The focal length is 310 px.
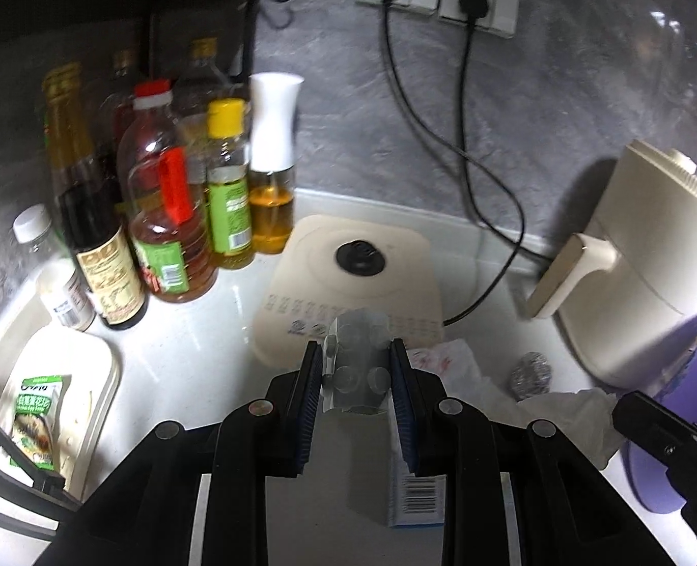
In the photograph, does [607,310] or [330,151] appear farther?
[330,151]

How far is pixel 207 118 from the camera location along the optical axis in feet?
0.788

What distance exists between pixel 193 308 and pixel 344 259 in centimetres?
17.1

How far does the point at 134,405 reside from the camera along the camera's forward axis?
207 millimetres

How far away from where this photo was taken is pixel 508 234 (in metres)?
0.406

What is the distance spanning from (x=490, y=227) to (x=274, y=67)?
0.346 metres

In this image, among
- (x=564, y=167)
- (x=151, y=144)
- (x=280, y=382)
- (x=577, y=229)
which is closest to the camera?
(x=280, y=382)

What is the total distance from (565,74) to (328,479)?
19.17 inches

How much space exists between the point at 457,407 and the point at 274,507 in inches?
6.96

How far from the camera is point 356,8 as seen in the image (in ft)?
0.795

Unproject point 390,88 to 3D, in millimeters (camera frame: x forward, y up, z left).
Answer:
(305, 221, -48)

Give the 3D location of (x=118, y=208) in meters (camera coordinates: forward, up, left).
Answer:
(0.221, 0.065, 0.208)

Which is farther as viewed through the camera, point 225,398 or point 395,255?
point 395,255

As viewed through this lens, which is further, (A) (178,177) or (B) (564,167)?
(B) (564,167)

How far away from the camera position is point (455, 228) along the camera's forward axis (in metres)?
0.403

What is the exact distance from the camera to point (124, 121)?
8.00 inches

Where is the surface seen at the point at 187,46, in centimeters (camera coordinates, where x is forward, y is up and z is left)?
(26.4, 28.8, 20.1)

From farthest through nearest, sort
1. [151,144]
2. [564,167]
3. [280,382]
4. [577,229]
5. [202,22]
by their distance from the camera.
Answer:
[577,229], [564,167], [202,22], [151,144], [280,382]

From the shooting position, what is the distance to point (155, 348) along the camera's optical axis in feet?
0.831

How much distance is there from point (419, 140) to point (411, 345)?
0.241 meters

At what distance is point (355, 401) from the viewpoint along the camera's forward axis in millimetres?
110

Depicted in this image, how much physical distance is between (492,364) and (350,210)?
0.849 ft

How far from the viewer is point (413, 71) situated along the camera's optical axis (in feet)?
0.942
